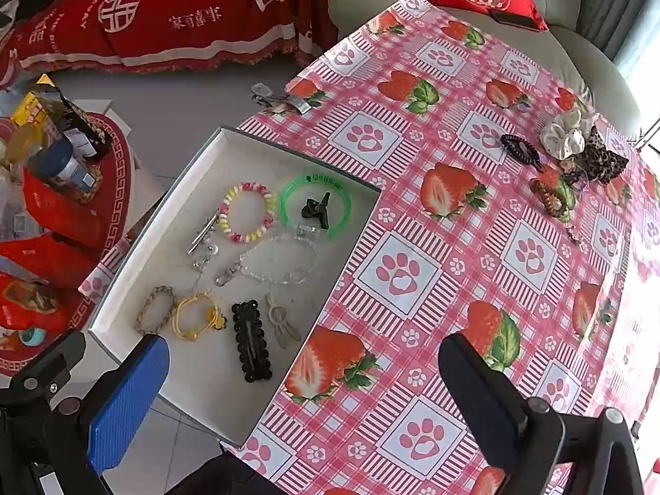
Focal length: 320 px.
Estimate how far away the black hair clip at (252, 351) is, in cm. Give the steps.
True size ≈ 8.0 cm
Opposite edges: (242, 302), (259, 380)
Apparent size = √((259 - 242)² + (380 - 302)²) = 80 px
Depth = focal length · true size / apparent size = 320 · 8.0 / 80 = 32.0 cm
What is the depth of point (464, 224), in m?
0.34
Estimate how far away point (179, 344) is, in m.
0.31
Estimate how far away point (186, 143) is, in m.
1.08
